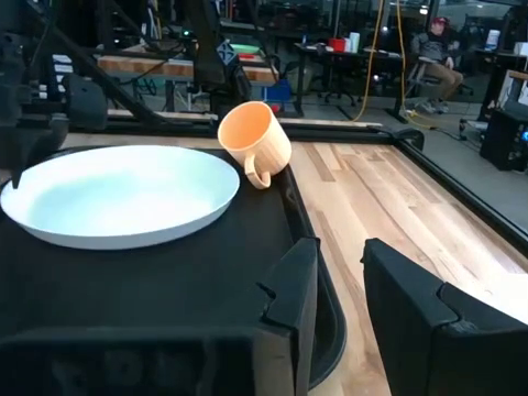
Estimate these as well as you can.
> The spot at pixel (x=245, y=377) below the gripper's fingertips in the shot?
Yes.
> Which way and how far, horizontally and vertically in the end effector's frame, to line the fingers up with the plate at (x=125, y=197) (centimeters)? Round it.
Shift 25 cm left and 10 cm down.
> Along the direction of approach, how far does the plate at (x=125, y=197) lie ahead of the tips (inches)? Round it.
That'd be 13 in.
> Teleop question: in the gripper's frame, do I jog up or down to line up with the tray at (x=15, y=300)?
You'd move down.
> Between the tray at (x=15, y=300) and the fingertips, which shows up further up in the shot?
The fingertips are further up in the shot.
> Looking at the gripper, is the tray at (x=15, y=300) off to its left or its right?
Left, that's it.
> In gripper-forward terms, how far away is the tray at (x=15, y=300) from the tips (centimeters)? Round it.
14 cm along the approach axis.
